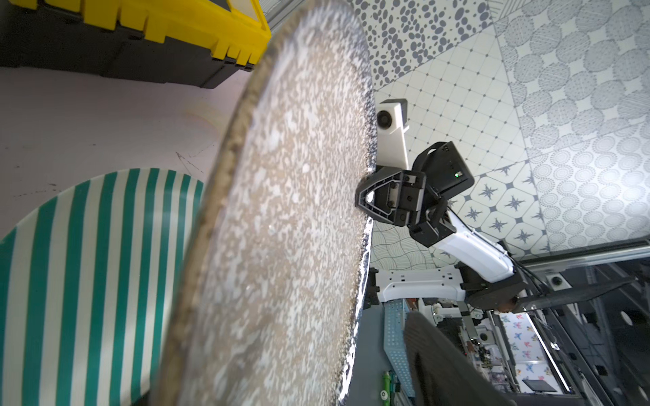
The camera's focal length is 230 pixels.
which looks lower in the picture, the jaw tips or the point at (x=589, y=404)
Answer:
the point at (x=589, y=404)
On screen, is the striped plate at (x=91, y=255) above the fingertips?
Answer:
yes
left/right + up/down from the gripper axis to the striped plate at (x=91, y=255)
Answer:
left 20.7cm / down 4.8cm
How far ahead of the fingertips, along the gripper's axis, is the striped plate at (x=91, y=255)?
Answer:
roughly 9.9cm
